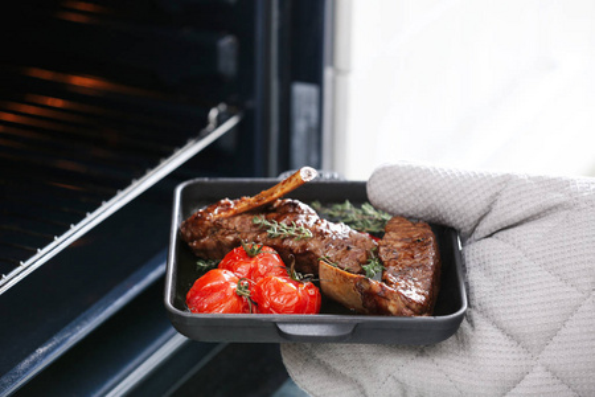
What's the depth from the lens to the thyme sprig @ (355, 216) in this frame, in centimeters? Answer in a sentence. Its depth is about 126.3 centimetres.
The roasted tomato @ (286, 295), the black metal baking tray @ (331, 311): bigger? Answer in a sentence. The black metal baking tray is bigger.
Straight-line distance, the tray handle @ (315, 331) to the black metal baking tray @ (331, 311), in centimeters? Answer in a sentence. It's about 8.3 centimetres.
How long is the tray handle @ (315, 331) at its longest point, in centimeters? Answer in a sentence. It comes to about 6.2 centimetres.
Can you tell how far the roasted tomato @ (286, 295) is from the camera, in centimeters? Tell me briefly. 108.7 centimetres, roughly.
